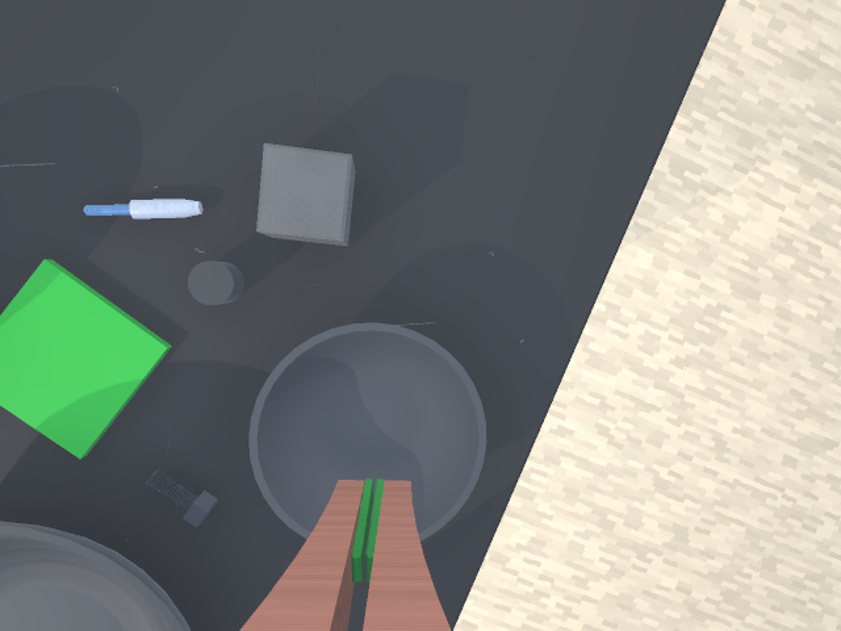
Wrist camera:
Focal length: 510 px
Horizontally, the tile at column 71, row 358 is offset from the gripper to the left.
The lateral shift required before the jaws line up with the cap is 65 mm to the left.
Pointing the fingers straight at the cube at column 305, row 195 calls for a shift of 28 mm to the left and 74 mm up.
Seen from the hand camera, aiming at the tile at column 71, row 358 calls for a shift up.
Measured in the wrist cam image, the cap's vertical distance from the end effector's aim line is 42 mm up.
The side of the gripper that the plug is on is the left.
